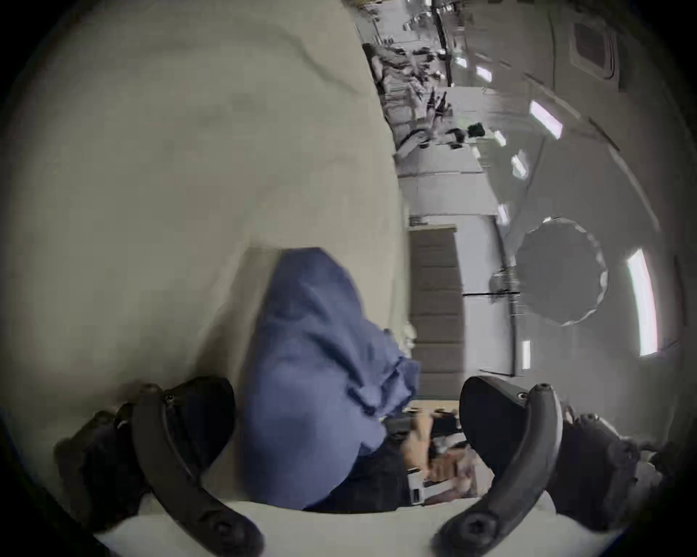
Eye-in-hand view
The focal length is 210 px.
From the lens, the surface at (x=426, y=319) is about 1.11 metres away.
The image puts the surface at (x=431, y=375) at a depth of 0.96 metres.
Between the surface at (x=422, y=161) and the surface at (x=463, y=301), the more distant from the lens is the surface at (x=422, y=161).
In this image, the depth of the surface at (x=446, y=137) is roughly 1.87 metres.
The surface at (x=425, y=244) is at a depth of 1.34 metres.
